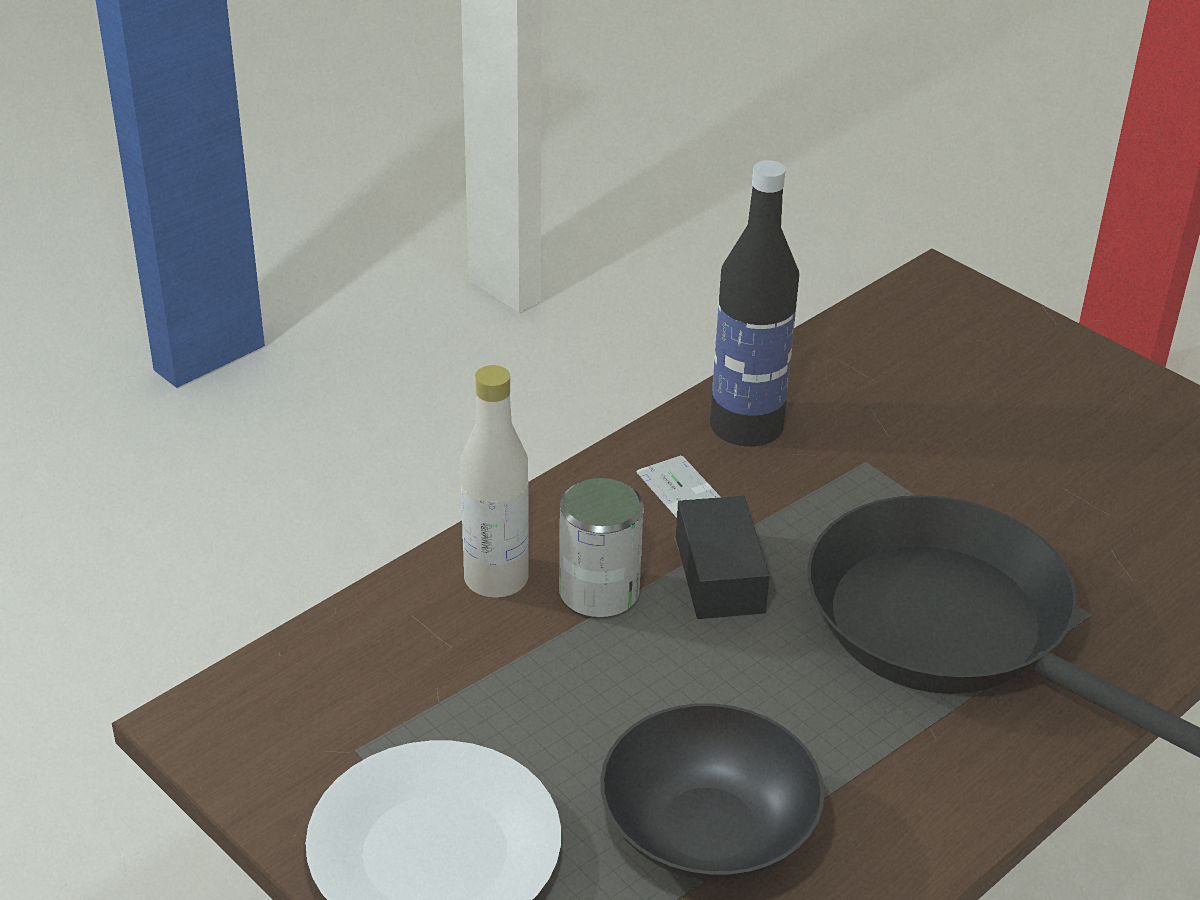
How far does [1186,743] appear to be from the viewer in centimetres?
152.0

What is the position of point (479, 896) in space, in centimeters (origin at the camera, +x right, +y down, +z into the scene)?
(-9.3, 34.6, 146.0)

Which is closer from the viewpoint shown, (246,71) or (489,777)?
(489,777)

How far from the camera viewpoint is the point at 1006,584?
69.01 inches

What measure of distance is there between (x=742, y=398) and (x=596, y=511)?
28.2 centimetres

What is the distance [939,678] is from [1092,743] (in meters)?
0.141

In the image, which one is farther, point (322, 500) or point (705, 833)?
point (322, 500)

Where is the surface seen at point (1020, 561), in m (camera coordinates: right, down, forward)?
(0.391, 0.104, 1.754)

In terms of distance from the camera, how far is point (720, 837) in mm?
1512

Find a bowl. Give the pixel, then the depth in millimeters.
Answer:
[712,790], 1550 millimeters

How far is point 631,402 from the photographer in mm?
3022

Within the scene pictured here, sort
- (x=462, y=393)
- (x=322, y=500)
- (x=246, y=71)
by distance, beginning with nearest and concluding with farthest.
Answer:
(x=322, y=500) → (x=462, y=393) → (x=246, y=71)

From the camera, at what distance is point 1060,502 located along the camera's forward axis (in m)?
1.855

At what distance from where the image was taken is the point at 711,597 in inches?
66.84

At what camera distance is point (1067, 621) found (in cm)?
165.9

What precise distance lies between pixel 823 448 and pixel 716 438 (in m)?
0.109

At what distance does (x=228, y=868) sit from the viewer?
2.279 metres

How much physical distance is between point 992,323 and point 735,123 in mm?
1734
